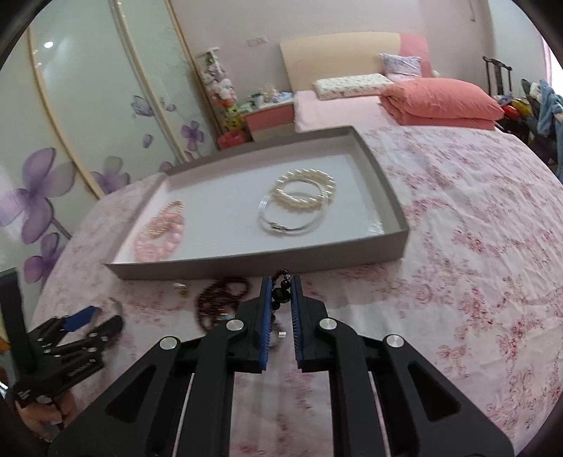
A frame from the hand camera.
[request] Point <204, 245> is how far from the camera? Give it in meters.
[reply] about 0.221 m
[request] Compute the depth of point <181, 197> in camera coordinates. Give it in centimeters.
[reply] about 31.2 cm
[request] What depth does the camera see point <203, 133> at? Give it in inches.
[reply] about 71.8 in
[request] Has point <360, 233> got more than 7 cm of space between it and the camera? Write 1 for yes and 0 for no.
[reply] 1
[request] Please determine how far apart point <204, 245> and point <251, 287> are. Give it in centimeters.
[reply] about 8.1 cm
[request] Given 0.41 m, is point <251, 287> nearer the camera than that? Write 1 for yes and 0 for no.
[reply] 1
